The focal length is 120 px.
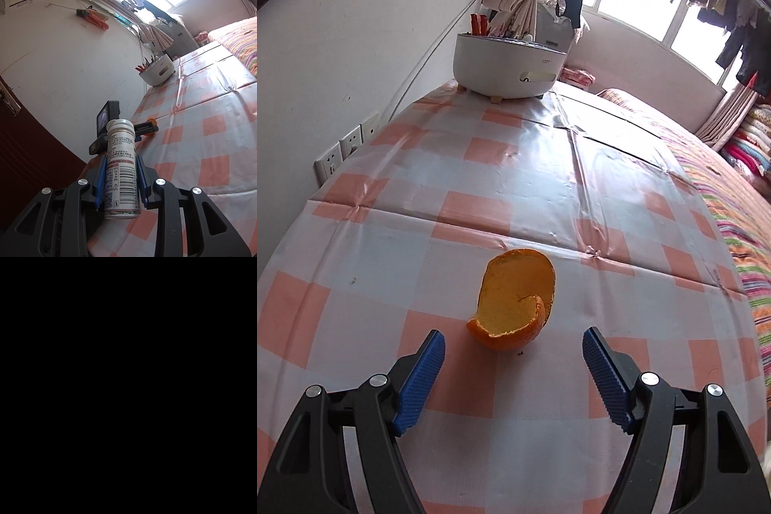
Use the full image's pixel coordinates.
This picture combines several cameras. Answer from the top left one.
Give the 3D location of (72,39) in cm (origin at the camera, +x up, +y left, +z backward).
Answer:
(72.0, 43.7, -69.9)

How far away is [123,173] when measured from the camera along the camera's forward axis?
93mm

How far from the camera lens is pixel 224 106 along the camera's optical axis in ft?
0.749

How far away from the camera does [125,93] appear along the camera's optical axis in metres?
0.922

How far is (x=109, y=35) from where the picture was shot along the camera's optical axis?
96.3 cm

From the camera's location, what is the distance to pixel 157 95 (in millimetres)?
580

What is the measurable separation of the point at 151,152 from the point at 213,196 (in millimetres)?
208

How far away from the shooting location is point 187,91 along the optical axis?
0.408 metres

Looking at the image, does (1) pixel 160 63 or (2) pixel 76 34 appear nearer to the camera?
(1) pixel 160 63

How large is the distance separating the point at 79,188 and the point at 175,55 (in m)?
2.205

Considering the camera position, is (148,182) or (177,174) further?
(177,174)

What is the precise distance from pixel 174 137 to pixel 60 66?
0.773 meters

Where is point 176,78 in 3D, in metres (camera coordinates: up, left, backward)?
(0.260, -0.252, -0.563)

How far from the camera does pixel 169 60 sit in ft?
1.966

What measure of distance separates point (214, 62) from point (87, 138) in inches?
30.50

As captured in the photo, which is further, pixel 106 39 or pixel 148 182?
pixel 106 39

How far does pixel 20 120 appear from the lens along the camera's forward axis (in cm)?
33.3
